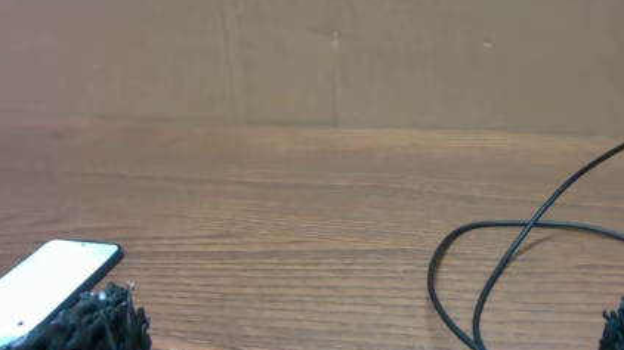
the phone @ (12, 304) forward distance from tips along the tool axis (millimetres) = 193
the phone @ (12, 304) left-right relation to gripper = left
